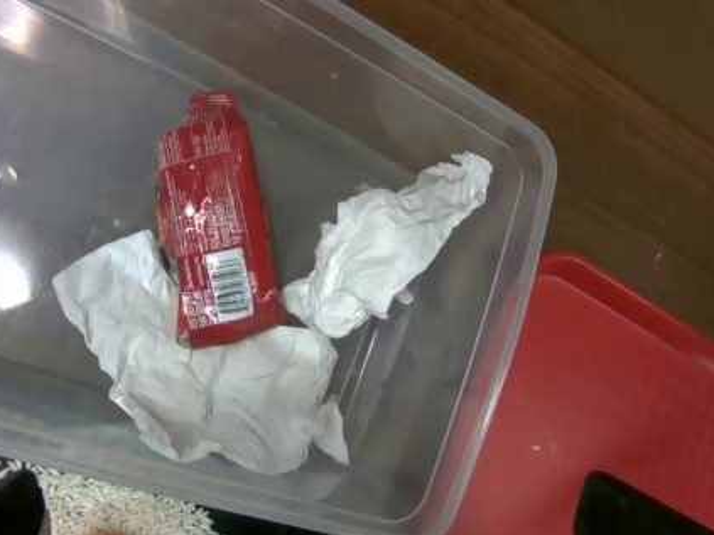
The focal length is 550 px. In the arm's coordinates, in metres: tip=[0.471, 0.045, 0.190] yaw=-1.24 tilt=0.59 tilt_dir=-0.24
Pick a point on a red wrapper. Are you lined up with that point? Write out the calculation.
Red wrapper: pixel (210, 210)
Going straight down, the gripper lands at: (189, 391)
Gap right in the picture ~ 0.008 m
Gap up in the picture ~ 0.082 m
Picture right, in the arm's axes = (cos(yaw), sin(yaw)) = (cos(-1.24), sin(-1.24)) = (0.325, -0.946)
Picture up, in the arm's axes = (-sin(yaw), cos(yaw)) = (0.946, 0.325)
Move = gap right * picture right + gap up * picture up = 0.008 * (0.325, -0.946) + 0.082 * (0.946, 0.325) = (0.080, 0.019) m
Target = tip + move = (0.471, 0.045) + (0.080, 0.019) = (0.551, 0.064) m
Distance to move = sqrt(0.080**2 + 0.019**2) = 0.082 m
Lined up (within 0.02 m)? 0.082 >= 0.02, so no
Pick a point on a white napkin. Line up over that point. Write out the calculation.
White napkin: pixel (225, 399)
Going straight down, the gripper lands at: (189, 391)
Gap right in the picture ~ 0.018 m
Gap up in the picture ~ -0.005 m
Picture right, in the arm's axes = (cos(yaw), sin(yaw)) = (cos(-1.24), sin(-1.24)) = (0.325, -0.946)
Picture up, in the arm's axes = (-sin(yaw), cos(yaw)) = (0.946, 0.325)
Move = gap right * picture right + gap up * picture up = 0.018 * (0.325, -0.946) + (-0.005) * (0.946, 0.325) = (0.001, -0.019) m
Target = tip + move = (0.471, 0.045) + (0.001, -0.019) = (0.472, 0.026) m
Distance to move = sqrt(0.001**2 + (-0.019)**2) = 0.019 m
Already lined up (within 0.02 m)? 0.019 < 0.02, so yes
